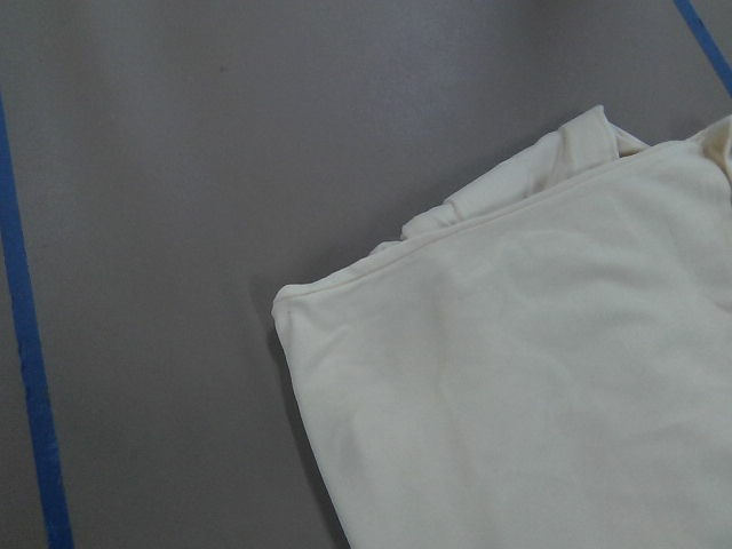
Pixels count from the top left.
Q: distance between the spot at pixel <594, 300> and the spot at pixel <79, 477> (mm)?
251 mm.
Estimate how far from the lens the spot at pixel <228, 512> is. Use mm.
228 mm.
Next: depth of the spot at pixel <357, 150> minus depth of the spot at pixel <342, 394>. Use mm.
38 mm.
